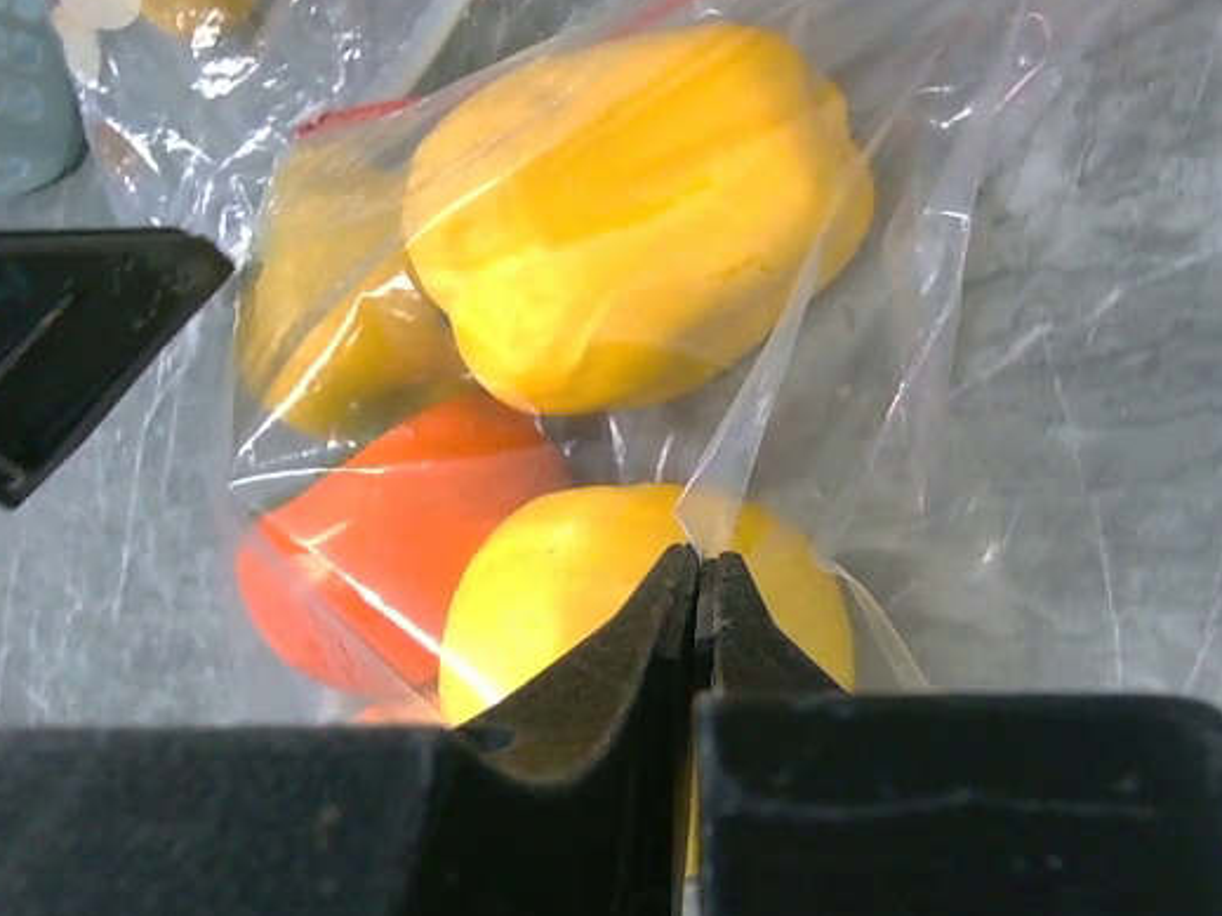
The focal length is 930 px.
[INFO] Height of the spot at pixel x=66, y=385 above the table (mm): 89
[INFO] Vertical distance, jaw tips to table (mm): 63
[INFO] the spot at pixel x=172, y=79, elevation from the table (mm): 29
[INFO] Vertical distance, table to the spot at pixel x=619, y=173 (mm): 50
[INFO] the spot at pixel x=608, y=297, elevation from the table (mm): 49
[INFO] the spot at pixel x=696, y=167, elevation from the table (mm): 41
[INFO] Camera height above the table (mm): 181
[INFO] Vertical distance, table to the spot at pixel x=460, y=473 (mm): 49
